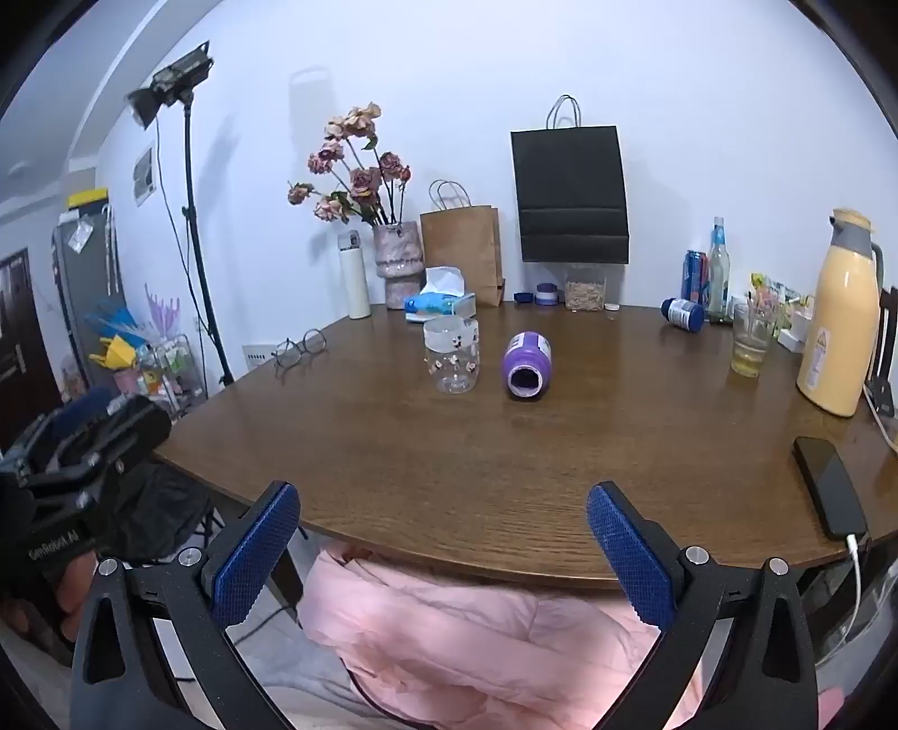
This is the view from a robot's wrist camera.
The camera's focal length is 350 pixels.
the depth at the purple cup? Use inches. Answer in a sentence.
Judging by eye, the purple cup is 15.6 inches from the camera.
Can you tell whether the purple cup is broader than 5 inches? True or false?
False.
